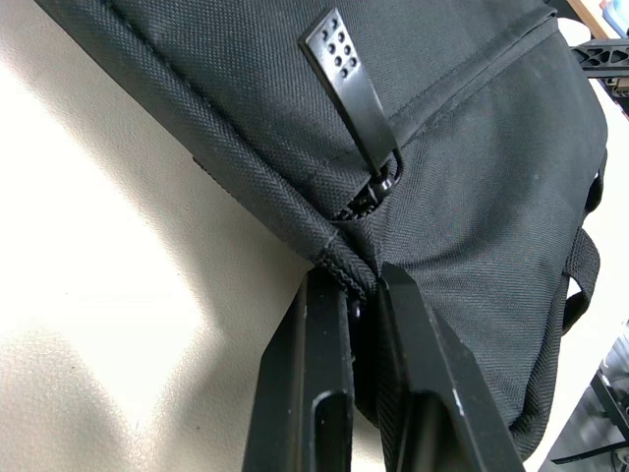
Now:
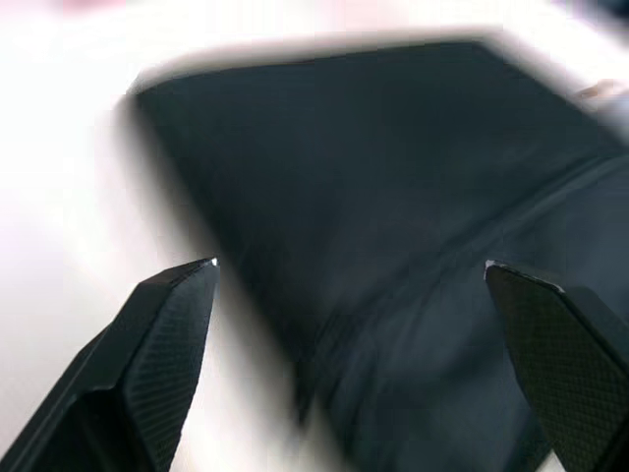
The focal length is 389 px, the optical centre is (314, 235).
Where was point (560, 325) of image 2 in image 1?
on the gripper
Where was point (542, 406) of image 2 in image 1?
on the gripper
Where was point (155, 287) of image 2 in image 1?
on the gripper
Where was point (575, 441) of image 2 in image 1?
on the gripper
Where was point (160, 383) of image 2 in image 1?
on the gripper
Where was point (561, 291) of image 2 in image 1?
on the gripper
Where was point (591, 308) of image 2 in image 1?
on the gripper
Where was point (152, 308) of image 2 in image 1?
on the gripper
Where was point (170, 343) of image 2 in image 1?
on the gripper
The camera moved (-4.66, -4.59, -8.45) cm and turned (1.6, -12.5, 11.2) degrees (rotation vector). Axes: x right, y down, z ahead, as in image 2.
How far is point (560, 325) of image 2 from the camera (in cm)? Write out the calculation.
In image 1: it moves with the camera, so can't triangulate
Depth ~ 7.1 cm
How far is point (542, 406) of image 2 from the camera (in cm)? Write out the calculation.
In image 1: it moves with the camera, so can't triangulate
Depth ~ 7.8 cm
